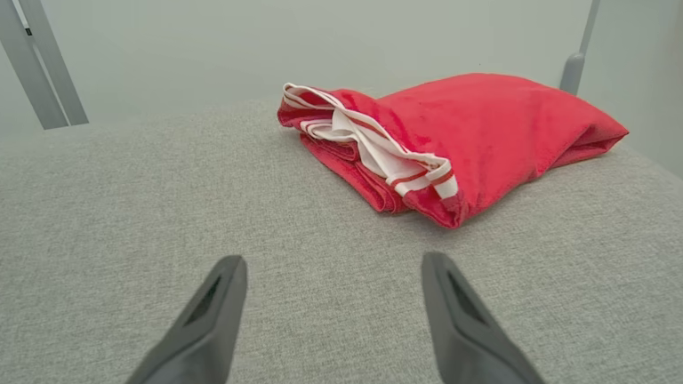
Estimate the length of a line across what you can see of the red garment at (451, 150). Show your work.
Physical size ≈ 22.5 cm
Opposite edges: (319, 158), (615, 142)
Apparent size = sqrt((615 - 319)^2 + (158 - 142)^2) = 296 px
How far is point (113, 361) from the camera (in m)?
0.200
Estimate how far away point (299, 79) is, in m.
0.787
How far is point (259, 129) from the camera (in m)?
0.377
